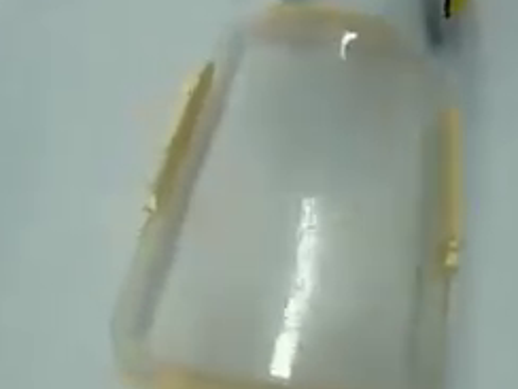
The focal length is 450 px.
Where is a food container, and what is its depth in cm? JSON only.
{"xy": [281, 315], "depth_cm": 15.1}
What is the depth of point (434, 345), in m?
0.14
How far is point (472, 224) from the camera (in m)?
0.17
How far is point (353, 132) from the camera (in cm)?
18.4
